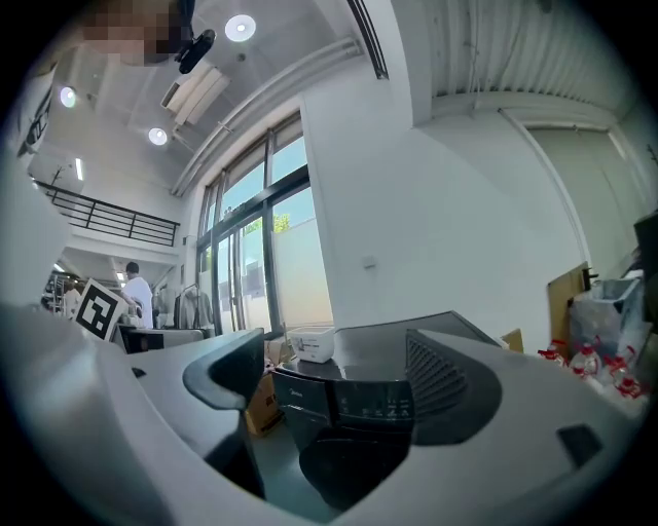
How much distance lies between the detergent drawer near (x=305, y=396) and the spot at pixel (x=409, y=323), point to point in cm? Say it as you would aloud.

Fifty-two centimetres

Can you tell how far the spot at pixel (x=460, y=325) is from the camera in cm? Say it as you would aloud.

Forty centimetres

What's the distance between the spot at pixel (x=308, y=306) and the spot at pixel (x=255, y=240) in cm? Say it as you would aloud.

One hundred forty-two centimetres

